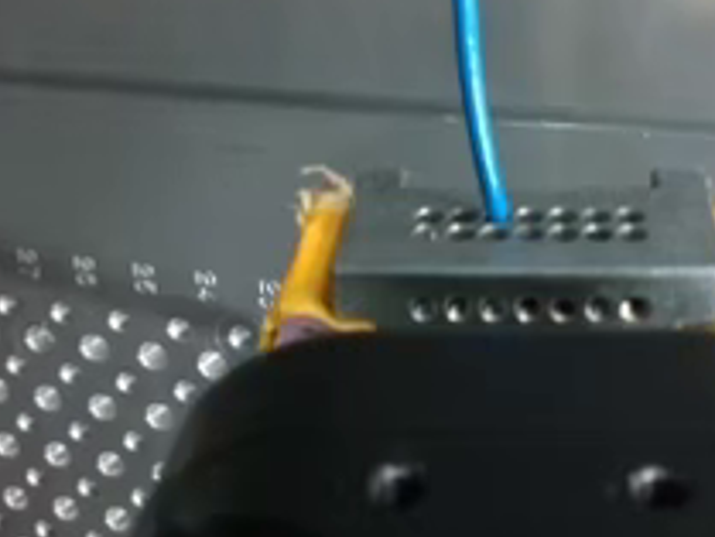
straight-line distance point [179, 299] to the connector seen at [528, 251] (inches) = 8
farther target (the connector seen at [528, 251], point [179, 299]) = point [179, 299]
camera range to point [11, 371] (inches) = 13
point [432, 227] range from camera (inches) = 5
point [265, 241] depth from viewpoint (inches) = 11
